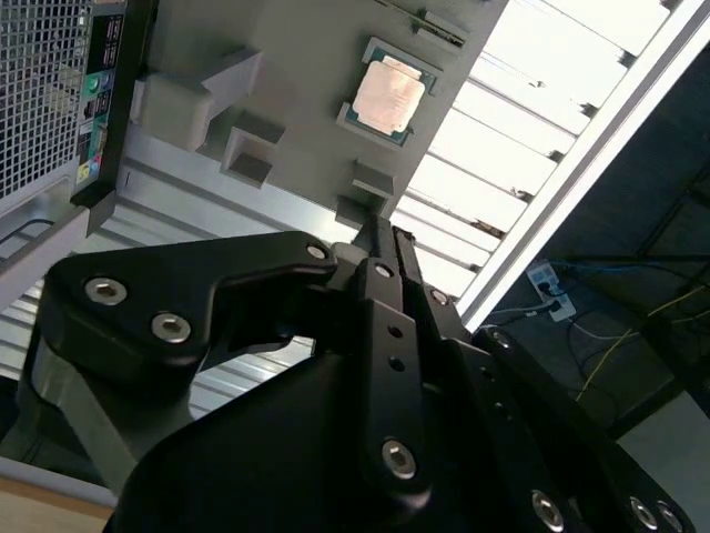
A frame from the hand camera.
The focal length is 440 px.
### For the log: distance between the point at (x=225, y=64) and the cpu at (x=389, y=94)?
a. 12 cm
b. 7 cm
a

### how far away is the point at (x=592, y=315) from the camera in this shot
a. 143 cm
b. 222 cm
a

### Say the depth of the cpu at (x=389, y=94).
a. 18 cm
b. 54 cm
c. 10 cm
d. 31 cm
d

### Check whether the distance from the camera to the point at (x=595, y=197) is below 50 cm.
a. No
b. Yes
a

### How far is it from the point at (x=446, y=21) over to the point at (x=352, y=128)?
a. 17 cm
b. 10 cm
b

